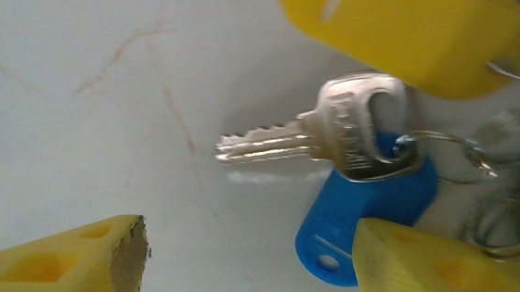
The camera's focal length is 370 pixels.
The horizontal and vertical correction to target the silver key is 0.023 m right and 0.030 m up.
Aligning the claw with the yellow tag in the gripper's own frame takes 0.027 m right and 0.058 m up.
